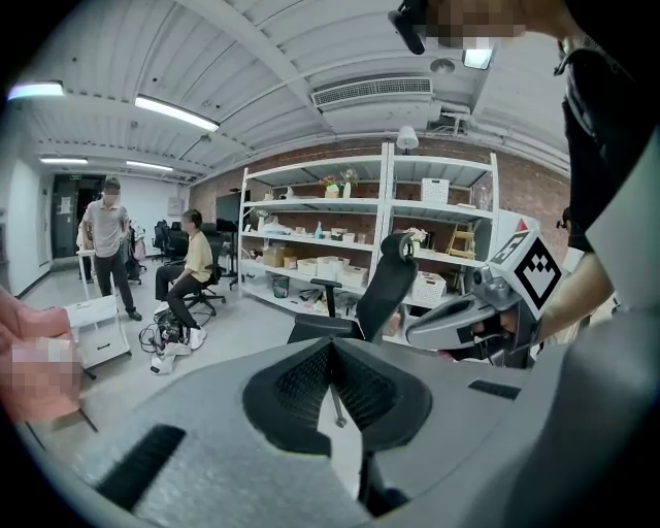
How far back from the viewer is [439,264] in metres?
1.627

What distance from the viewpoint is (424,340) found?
0.490ft

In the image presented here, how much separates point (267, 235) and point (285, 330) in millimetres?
1177

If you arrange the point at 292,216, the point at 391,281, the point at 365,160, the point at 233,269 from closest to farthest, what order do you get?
the point at 391,281, the point at 365,160, the point at 292,216, the point at 233,269

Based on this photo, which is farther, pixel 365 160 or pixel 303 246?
pixel 303 246

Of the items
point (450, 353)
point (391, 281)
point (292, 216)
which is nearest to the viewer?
point (450, 353)

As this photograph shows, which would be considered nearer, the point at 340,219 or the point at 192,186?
the point at 340,219

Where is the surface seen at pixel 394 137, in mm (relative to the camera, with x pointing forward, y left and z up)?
(1685, -878, 1645)

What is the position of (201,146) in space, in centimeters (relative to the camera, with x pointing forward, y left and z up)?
(249.5, 292.3, 260.2)

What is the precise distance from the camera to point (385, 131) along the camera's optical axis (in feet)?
5.390

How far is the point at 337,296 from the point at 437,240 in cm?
145.8

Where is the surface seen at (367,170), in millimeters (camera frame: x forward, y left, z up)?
(1591, -435, 1009)

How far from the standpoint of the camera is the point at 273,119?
6.388ft

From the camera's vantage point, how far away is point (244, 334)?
1454 millimetres

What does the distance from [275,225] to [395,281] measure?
172.9 cm

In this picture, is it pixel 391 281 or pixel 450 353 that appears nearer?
pixel 450 353

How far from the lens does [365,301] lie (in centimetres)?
103.7

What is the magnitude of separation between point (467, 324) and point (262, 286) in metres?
2.379

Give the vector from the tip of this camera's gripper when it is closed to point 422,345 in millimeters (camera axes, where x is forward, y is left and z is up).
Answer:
(41, -100, -46)

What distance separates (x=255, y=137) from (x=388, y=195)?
2.982 meters

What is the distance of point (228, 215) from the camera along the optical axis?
2.655 meters

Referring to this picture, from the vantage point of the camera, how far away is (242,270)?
7.365 feet

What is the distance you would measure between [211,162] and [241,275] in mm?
3793

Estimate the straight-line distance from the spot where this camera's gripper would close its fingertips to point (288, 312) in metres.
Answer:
2.135

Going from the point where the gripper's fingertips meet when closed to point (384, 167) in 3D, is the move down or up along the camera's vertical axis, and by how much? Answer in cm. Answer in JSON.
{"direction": "up", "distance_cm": 89.5}

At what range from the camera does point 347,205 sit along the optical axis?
1651 mm

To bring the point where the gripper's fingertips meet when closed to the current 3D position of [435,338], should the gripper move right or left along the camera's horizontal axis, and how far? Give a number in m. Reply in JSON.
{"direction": "right", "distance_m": 0.110}
